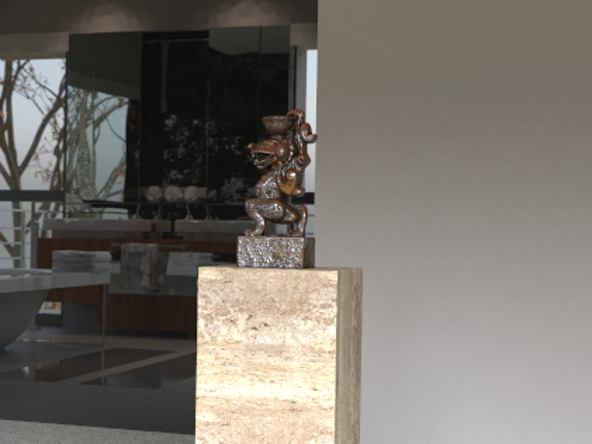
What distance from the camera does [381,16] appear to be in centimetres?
459

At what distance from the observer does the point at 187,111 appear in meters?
4.77

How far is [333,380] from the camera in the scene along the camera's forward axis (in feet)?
9.18

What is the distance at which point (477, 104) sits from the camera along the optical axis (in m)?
4.51

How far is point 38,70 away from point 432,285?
1.77 metres

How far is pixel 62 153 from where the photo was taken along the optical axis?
489cm

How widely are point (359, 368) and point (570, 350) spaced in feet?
5.16

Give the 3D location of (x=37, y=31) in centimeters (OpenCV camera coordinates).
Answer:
(-104, -77, 493)

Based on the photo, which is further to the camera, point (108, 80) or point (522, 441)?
point (108, 80)

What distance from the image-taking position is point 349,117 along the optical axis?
15.1 feet

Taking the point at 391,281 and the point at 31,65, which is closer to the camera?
the point at 391,281

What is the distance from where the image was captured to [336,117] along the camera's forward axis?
15.2 ft

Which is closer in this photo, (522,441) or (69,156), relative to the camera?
(522,441)

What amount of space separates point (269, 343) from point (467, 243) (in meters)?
1.81

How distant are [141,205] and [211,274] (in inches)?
78.3

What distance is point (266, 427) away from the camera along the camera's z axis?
284 cm

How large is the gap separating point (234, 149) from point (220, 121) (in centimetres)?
12

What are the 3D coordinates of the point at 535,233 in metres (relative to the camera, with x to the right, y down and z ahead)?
(0.82, 0.04, 4.45)

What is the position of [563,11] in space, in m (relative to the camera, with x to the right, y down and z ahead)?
(0.91, -0.72, 4.44)

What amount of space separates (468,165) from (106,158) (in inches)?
54.7

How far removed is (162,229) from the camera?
15.7ft
